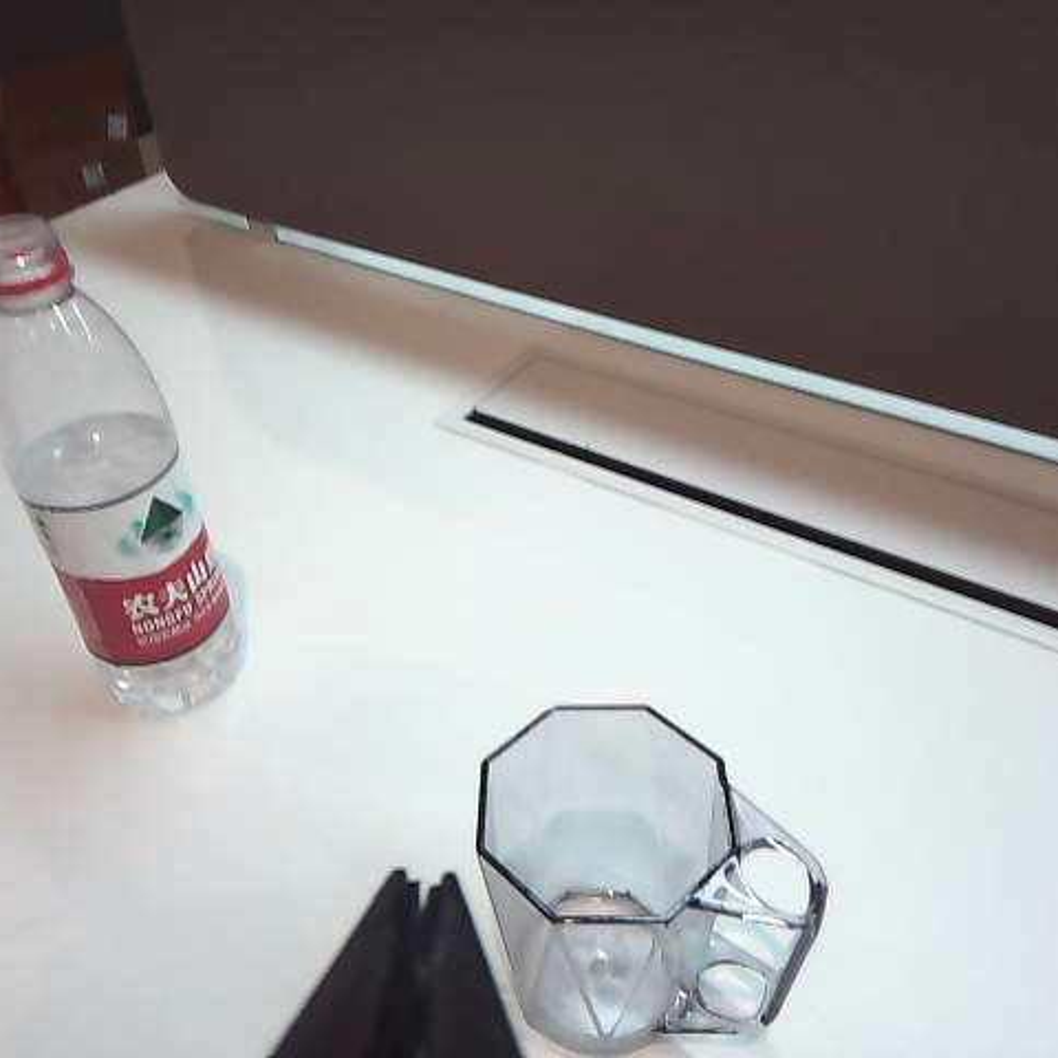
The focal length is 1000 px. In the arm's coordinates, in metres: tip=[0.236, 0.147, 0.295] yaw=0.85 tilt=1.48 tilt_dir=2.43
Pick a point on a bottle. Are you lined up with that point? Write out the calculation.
Bottle: at (80, 419)
Going straight down, the gripper lands: below the image
Gap right in the image ≈ -0.161 m
Gap up in the image ≈ 0.262 m
Image right, in the arm's axes = (cos(yaw), sin(yaw)) = (cos(0.85), sin(0.85)) = (0.660, 0.751)
Image up, in the arm's axes = (-sin(yaw), cos(yaw)) = (-0.751, 0.660)
Move = gap right × image right + gap up × image up = -0.161 × (0.660, 0.751) + 0.262 × (-0.751, 0.660) = (-0.303, 0.052) m
New position = tip + move = (0.236, 0.147) + (-0.303, 0.052) = (-0.067, 0.199) m
Length of the move = √((-0.303)² + 0.052²) = 0.307 m
Lined up (within 0.02 m)? 0.307 ≥ 0.02, so no
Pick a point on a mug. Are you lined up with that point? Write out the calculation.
Mug: at (713, 920)
Going straight down, the gripper lands: below the image
Gap right in the image ≈ 0.063 m
Gap up in the image ≈ 0.118 m
Image right, in the arm's axes = (cos(yaw), sin(yaw)) = (cos(0.85), sin(0.85)) = (0.660, 0.751)
Image up, in the arm's axes = (-sin(yaw), cos(yaw)) = (-0.751, 0.660)
Move = gap right × image right + gap up × image up = 0.063 × (0.660, 0.751) + 0.118 × (-0.751, 0.660) = (-0.047, 0.125) m
New position = tip + move = (0.236, 0.147) + (-0.047, 0.125) = (0.189, 0.272) m
Length of the move = √((-0.047)² + 0.125²) = 0.134 m
Lined up (within 0.02 m)? 0.134 ≥ 0.02, so no
